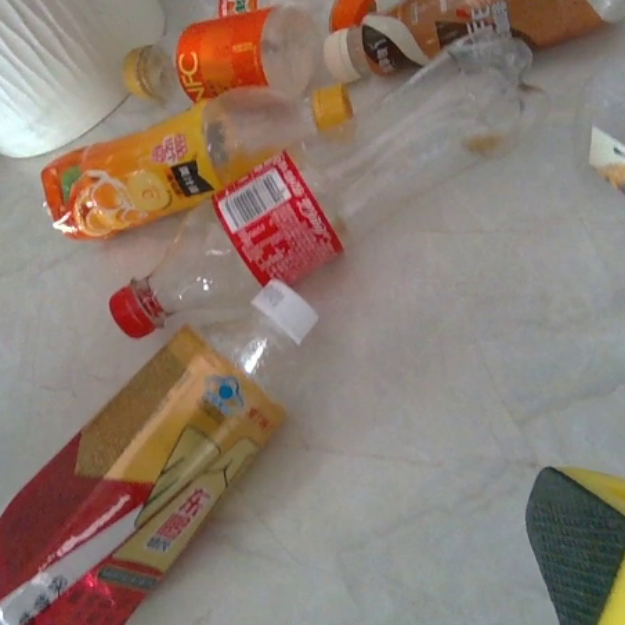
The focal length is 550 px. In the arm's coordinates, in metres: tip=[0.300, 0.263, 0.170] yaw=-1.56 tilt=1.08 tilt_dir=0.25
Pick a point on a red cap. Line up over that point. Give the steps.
Red cap: pixel (129, 314)
Spot straight below the gripper: (421, 579)
Error right in the picture ≈ -0.127 m
Error up in the picture ≈ 0.129 m
Picture right, in the arm's axes = (cos(yaw), sin(yaw)) = (cos(-1.56), sin(-1.56)) = (0.011, -1.000)
Picture up, in the arm's axes = (-sin(yaw), cos(yaw)) = (1.000, 0.011)
Move = error right · picture right + error up · picture up = -0.127 · (0.011, -1.000) + 0.129 · (1.000, 0.011) = (0.128, 0.128) m
Target = tip + move = (0.300, 0.263) + (0.128, 0.128) = (0.428, 0.391) m
Distance to move = √(0.128² + 0.128²) = 0.181 m
Lined up before moving (within 0.02 m)? 0.181 ≥ 0.02, so no
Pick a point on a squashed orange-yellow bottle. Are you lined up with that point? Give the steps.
Squashed orange-yellow bottle: pixel (108, 188)
Spot straight below the gripper: (421, 579)
Error right in the picture ≈ -0.147 m
Error up in the picture ≈ 0.220 m
Picture right, in the arm's axes = (cos(yaw), sin(yaw)) = (cos(-1.56), sin(-1.56)) = (0.011, -1.000)
Picture up, in the arm's axes = (-sin(yaw), cos(yaw)) = (1.000, 0.011)
Move = error right · picture right + error up · picture up = -0.147 · (0.011, -1.000) + 0.220 · (1.000, 0.011) = (0.218, 0.149) m
Target = tip + move = (0.300, 0.263) + (0.218, 0.149) = (0.518, 0.412) m
Distance to move = √(0.218² + 0.149²) = 0.264 m
Lined up (within 0.02 m)? 0.264 ≥ 0.02, so no
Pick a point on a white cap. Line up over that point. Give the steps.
White cap: pixel (277, 300)
Spot straight below the gripper: (421, 579)
Error right in the picture ≈ -0.039 m
Error up in the picture ≈ 0.112 m
Picture right, in the arm's axes = (cos(yaw), sin(yaw)) = (cos(-1.56), sin(-1.56)) = (0.011, -1.000)
Picture up, in the arm's axes = (-sin(yaw), cos(yaw)) = (1.000, 0.011)
Move = error right · picture right + error up · picture up = -0.039 · (0.011, -1.000) + 0.112 · (1.000, 0.011) = (0.112, 0.040) m
Target = tip + move = (0.300, 0.263) + (0.112, 0.040) = (0.412, 0.303) m
Distance to move = √(0.112² + 0.040²) = 0.119 m
Lined up before moving (within 0.02 m)? 0.119 ≥ 0.02, so no
